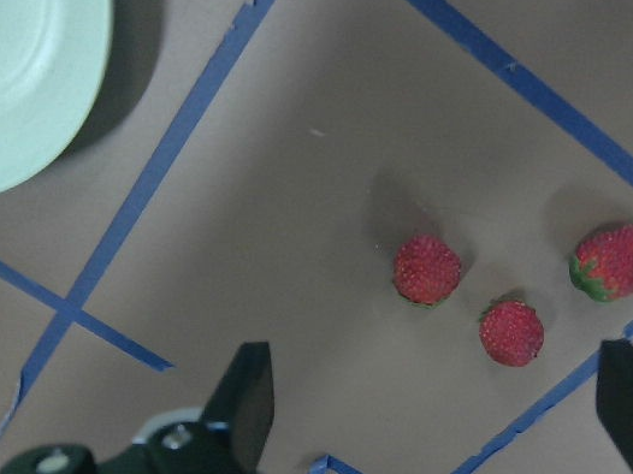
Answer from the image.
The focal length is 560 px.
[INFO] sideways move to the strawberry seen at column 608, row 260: Right 8.2 cm
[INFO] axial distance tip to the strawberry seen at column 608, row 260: 9.3 cm
